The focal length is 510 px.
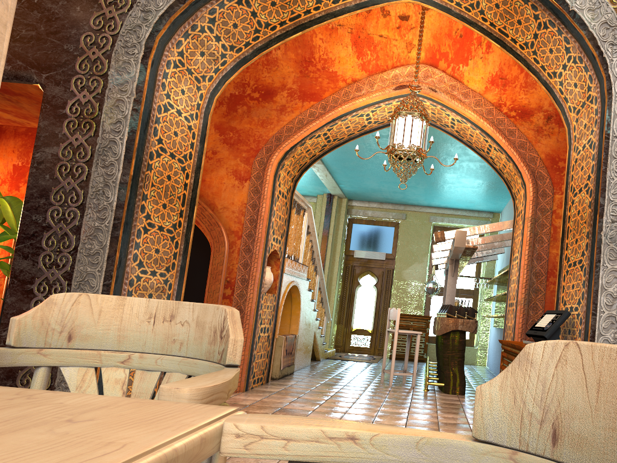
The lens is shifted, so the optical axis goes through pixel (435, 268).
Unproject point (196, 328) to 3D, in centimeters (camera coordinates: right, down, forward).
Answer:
(-70, 18, 153)

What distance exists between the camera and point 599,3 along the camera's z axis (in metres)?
3.95

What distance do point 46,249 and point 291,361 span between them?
5.49 m

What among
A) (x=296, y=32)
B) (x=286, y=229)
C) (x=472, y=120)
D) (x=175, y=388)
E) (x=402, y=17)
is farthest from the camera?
(x=286, y=229)

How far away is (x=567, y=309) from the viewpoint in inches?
177

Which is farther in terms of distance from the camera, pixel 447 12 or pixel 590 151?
pixel 447 12

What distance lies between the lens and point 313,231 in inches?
396

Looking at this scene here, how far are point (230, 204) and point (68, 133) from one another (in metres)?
3.21

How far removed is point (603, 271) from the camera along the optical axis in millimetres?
3746

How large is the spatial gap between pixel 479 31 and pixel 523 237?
287 cm

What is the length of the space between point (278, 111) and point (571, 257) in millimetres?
4867

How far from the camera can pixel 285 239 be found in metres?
8.10

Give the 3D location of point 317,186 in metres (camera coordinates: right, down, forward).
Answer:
(-3.10, -2.19, 13.74)

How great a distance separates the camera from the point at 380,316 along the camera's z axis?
14.9 meters

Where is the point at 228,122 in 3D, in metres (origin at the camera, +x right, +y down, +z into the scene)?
(-2.91, -2.05, 7.23)

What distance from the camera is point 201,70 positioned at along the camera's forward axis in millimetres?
4697

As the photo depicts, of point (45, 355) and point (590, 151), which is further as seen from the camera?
point (590, 151)

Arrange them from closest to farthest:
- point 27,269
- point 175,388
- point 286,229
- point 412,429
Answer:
point 412,429
point 175,388
point 27,269
point 286,229

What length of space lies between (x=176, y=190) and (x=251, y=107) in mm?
3105

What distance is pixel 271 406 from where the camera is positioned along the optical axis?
605cm

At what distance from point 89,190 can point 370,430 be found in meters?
3.95

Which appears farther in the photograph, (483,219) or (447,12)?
(483,219)

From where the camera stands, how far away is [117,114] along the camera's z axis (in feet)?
12.5
